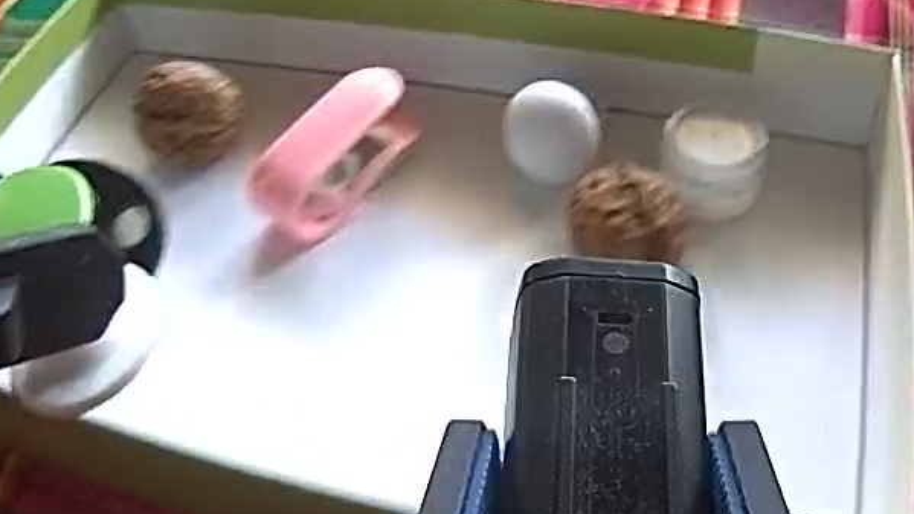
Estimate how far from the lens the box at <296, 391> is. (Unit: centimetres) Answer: 20.3 centimetres
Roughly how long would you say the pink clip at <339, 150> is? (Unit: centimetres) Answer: 4.8 centimetres
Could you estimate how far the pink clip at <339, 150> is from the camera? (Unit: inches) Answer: 8.8 inches
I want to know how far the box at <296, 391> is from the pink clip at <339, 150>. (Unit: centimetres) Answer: 6.0 centimetres
